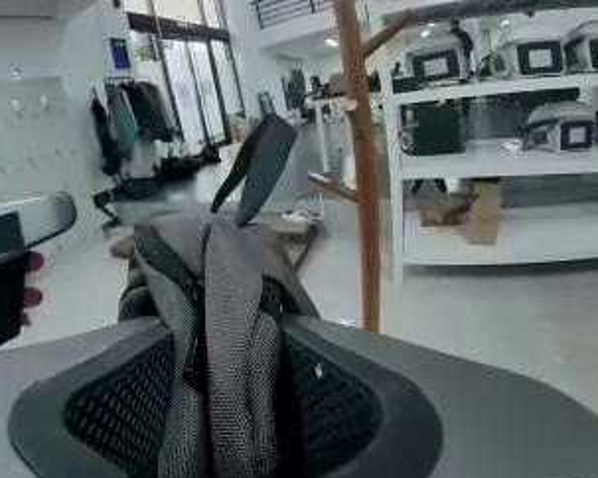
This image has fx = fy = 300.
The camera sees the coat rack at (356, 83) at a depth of 38 cm.
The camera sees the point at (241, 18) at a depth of 606 cm.
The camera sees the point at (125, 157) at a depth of 300 cm.
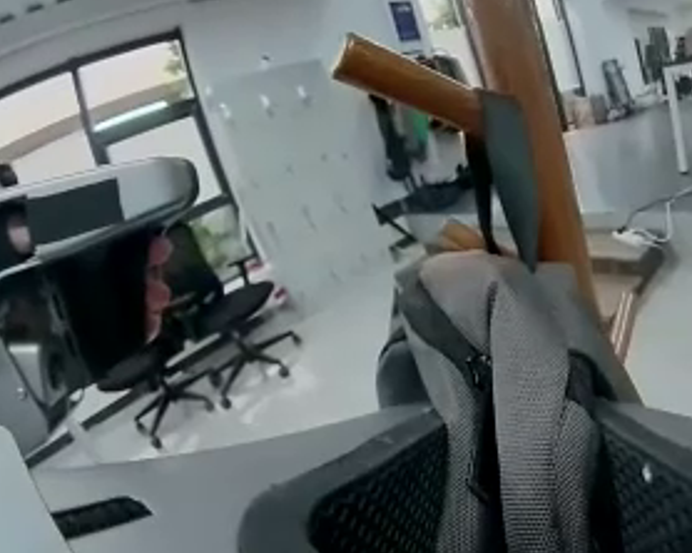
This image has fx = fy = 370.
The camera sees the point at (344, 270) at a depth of 317 cm.
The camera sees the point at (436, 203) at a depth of 339 cm.
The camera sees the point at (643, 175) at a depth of 190 cm.
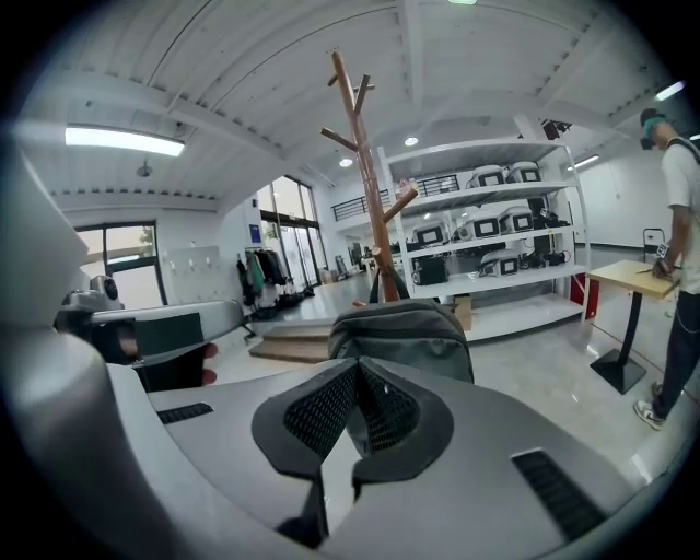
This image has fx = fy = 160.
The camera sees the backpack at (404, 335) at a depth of 26 cm.
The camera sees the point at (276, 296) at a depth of 374 cm.
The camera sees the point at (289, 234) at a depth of 515 cm.
